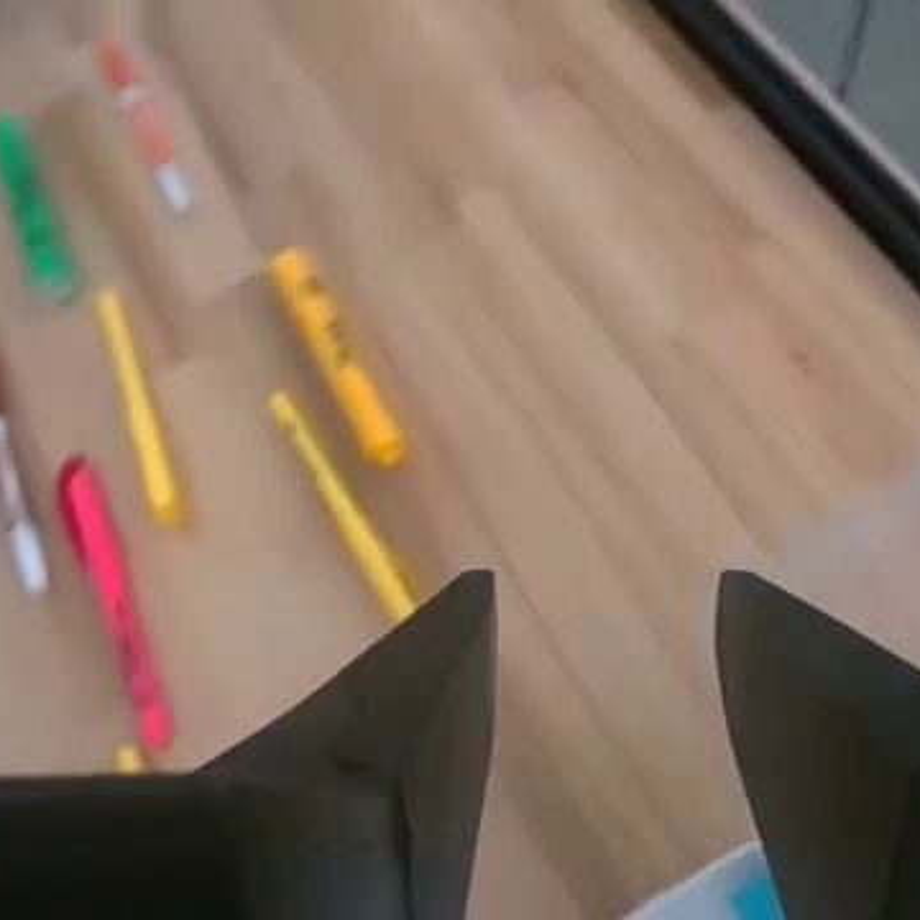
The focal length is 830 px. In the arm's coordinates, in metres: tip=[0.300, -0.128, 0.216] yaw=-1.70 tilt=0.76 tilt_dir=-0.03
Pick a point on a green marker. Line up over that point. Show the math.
Green marker: pixel (39, 228)
Where the gripper would land: (615, 741)
Error right in the picture ≈ -0.285 m
Error up in the picture ≈ 0.248 m
Picture right, in the arm's axes = (cos(yaw), sin(yaw)) = (cos(-1.70), sin(-1.70)) = (-0.129, -0.992)
Picture up, in the arm's axes = (-sin(yaw), cos(yaw)) = (0.992, -0.129)
Move = error right · picture right + error up · picture up = -0.285 · (-0.129, -0.992) + 0.248 · (0.992, -0.129) = (0.283, 0.251) m
New position = tip + move = (0.300, -0.128) + (0.283, 0.251) = (0.583, 0.123) m
Distance to move = √(0.283² + 0.251²) = 0.378 m
Lined up to begin with (within 0.02 m)? 0.378 ≥ 0.02, so no
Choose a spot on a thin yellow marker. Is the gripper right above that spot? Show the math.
Thin yellow marker: pixel (164, 497)
Where the gripper would land: (615, 741)
Error right in the picture ≈ -0.191 m
Error up in the picture ≈ 0.100 m
Picture right, in the arm's axes = (cos(yaw), sin(yaw)) = (cos(-1.70), sin(-1.70)) = (-0.129, -0.992)
Picture up, in the arm's axes = (-sin(yaw), cos(yaw)) = (0.992, -0.129)
Move = error right · picture right + error up · picture up = -0.191 · (-0.129, -0.992) + 0.100 · (0.992, -0.129) = (0.124, 0.177) m
New position = tip + move = (0.300, -0.128) + (0.124, 0.177) = (0.424, 0.049) m
Distance to move = √(0.124² + 0.177²) = 0.216 m
Lined up (within 0.02 m)? 0.216 ≥ 0.02, so no
